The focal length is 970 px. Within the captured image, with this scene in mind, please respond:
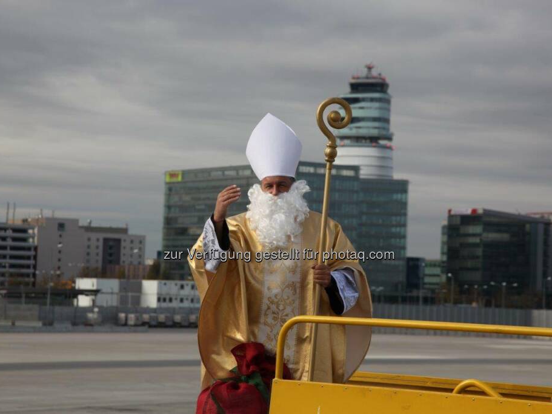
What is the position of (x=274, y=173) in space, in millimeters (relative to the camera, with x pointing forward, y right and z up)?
(5504, -10, 189)

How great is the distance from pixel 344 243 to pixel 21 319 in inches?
1875

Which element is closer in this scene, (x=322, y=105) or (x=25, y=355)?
(x=322, y=105)

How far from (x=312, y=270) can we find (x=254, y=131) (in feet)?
3.11

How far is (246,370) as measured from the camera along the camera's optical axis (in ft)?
16.8

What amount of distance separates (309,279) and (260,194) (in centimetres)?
56

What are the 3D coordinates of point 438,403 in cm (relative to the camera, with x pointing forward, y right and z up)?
(436, 73, -88)

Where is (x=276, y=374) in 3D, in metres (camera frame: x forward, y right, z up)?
(4.91, 0.00, -0.85)

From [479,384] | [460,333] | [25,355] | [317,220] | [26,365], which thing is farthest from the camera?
[460,333]

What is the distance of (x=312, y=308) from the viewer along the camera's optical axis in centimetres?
538

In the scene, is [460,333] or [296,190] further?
[460,333]

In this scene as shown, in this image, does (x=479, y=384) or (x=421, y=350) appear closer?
(x=479, y=384)

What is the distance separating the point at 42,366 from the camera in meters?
21.6

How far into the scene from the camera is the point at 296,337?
540 cm

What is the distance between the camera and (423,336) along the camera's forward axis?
5764 centimetres

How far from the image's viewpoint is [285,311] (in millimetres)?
5371

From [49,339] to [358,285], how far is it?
106 feet

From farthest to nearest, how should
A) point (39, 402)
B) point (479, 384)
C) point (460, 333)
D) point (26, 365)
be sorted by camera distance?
point (460, 333), point (26, 365), point (39, 402), point (479, 384)

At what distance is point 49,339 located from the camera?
36.6 m

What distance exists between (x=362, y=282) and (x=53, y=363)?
18.4m

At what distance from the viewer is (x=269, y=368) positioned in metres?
5.19

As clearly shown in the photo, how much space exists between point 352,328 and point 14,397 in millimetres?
10495

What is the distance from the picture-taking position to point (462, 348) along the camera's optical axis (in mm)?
39558
